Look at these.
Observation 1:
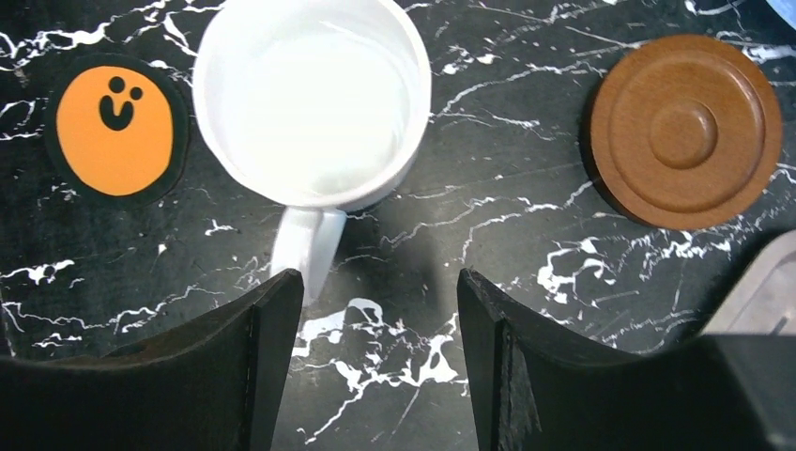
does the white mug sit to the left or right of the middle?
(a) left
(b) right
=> a
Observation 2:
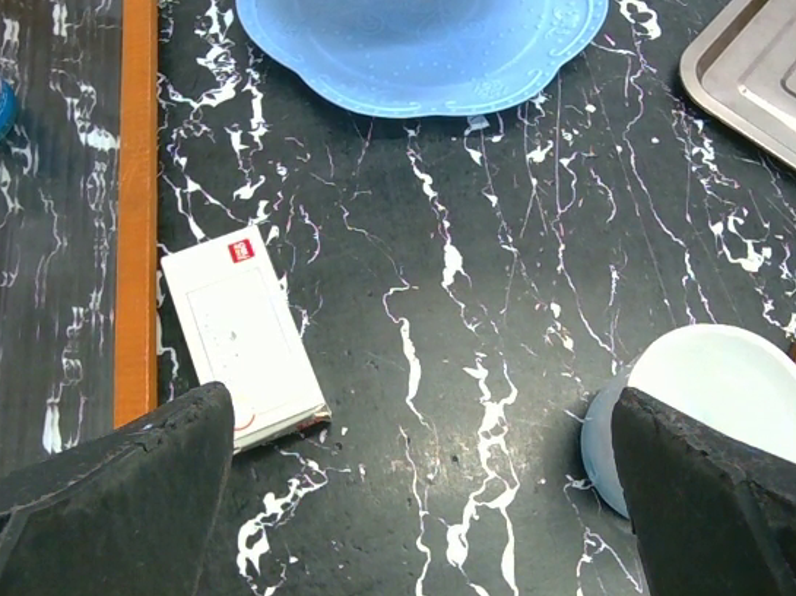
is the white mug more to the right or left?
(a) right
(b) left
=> a
